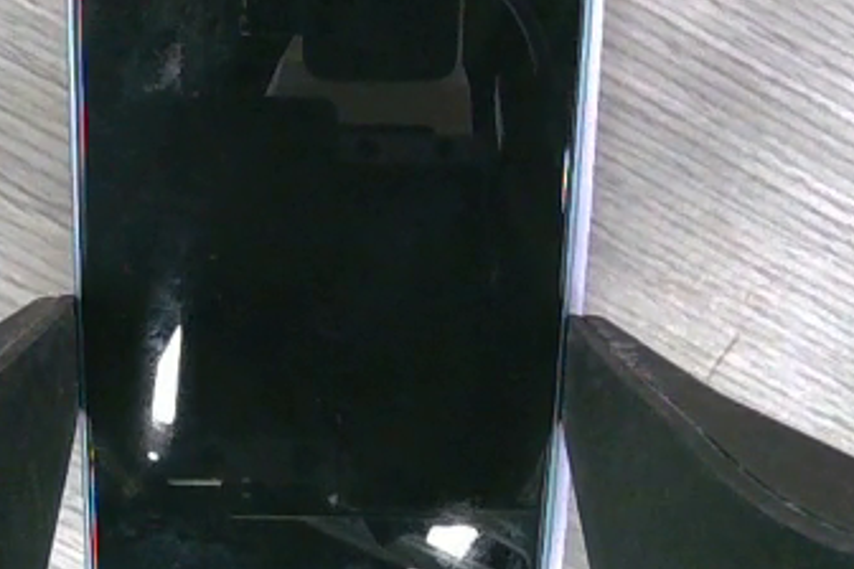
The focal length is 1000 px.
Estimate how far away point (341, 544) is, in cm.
15.8
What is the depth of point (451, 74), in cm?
14.1
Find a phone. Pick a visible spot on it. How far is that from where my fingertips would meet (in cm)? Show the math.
Where the fingertips would meet: at (317, 342), depth ≈ 14.9 cm
Phone: at (336, 1), depth ≈ 13.9 cm
Ahead = object depth - fingertip depth = 13.9 - 14.9 = -1.0 cm
Right of the fingertips ≈ 0.3 cm
Down from the fingertips ≈ -4.9 cm
Straight-line distance = √(ahead² + right² + down²) = √((-1.0)² + 0.3² + (-4.9)²) = 5.0 cm
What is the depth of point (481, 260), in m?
0.148
